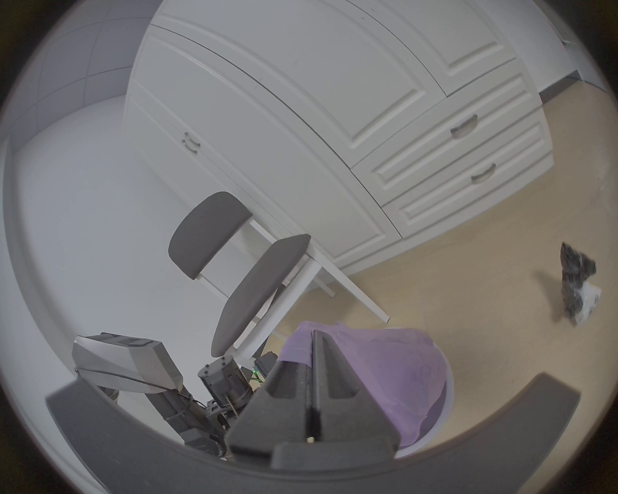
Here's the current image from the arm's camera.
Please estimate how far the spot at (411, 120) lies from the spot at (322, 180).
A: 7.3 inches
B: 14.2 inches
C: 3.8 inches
B: 14.2 inches
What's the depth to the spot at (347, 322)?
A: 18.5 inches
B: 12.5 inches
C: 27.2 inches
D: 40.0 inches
C: 27.2 inches
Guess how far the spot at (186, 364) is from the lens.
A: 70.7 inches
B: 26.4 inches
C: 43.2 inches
B: 26.4 inches
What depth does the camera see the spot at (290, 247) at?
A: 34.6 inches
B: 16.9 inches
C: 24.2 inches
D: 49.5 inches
B: 16.9 inches
